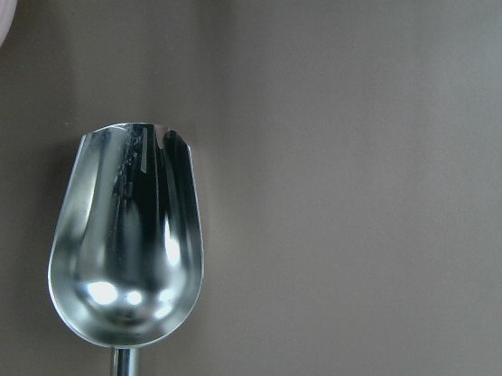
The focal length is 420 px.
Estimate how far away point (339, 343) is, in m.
0.331
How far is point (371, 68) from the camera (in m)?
0.297
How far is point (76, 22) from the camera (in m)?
0.277
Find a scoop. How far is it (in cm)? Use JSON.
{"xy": [125, 268], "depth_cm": 27.5}
